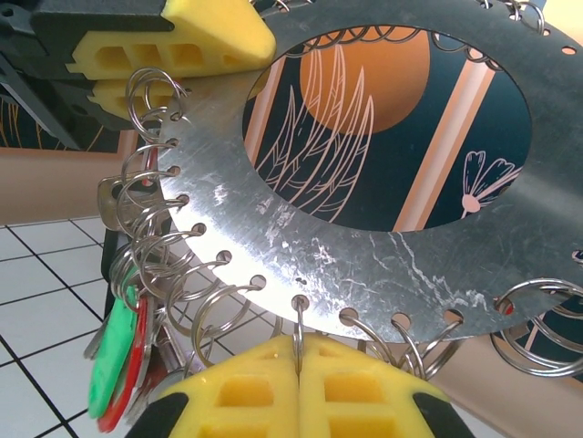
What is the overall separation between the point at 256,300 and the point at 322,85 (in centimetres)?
61.2

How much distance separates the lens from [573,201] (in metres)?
0.086

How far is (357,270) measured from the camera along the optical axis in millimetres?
85

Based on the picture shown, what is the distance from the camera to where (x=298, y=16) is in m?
0.136

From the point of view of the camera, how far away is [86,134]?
0.156 m

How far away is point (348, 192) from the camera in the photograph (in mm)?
630

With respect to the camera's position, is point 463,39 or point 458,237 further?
point 463,39

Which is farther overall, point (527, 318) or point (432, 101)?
point (432, 101)

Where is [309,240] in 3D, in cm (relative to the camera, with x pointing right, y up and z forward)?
(0.4, -0.4, 9.0)

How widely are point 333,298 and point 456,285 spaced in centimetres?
2.8

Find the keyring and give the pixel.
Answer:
(364,247)

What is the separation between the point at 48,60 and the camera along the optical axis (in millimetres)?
110

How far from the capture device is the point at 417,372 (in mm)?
76

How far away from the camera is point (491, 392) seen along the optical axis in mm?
539

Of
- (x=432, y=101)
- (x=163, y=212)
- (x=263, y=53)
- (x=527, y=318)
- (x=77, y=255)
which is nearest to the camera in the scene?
(x=527, y=318)

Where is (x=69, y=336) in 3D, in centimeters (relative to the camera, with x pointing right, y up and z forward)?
(-26.7, -13.7, 43.0)

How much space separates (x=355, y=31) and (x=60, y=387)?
42.4 centimetres

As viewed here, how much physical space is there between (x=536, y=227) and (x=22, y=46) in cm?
14.8
